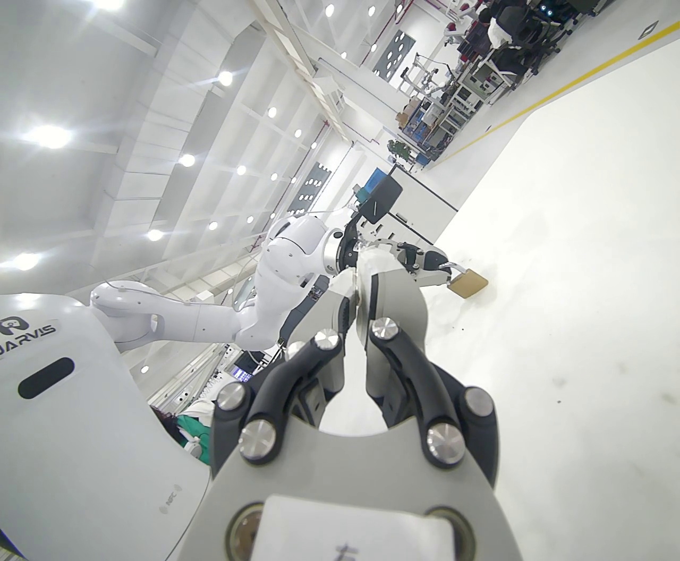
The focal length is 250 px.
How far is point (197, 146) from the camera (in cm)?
389.7
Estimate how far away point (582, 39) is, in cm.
278.3
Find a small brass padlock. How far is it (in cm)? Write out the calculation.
Pixel: (467, 282)
Opposite edges: (458, 294), (478, 274)
Span in the image = √((478 − 458)² + (294 − 274)²) = 28 px
Physical span ≈ 4.0 cm
Distance from the camera = focal length × physical span ÷ span in the image = 250 × 4.0 ÷ 28 = 35.7 cm
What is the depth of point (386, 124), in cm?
580.7
